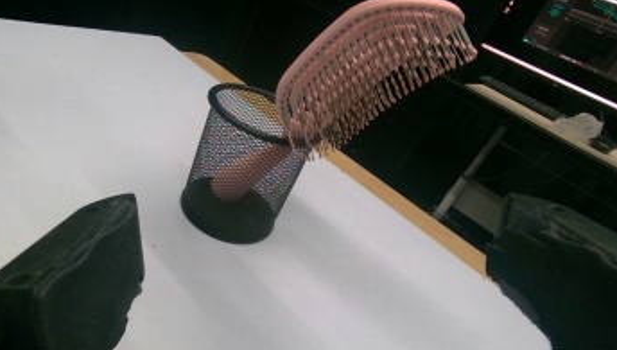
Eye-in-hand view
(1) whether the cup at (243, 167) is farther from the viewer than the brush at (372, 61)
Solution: yes
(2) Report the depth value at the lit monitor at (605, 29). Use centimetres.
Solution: 132.0 centimetres
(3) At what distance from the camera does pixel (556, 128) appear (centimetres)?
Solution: 116.3 centimetres
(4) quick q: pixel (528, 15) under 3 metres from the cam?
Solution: yes
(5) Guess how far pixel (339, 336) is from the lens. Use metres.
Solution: 0.270 metres
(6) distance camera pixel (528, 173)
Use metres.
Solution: 1.607 metres
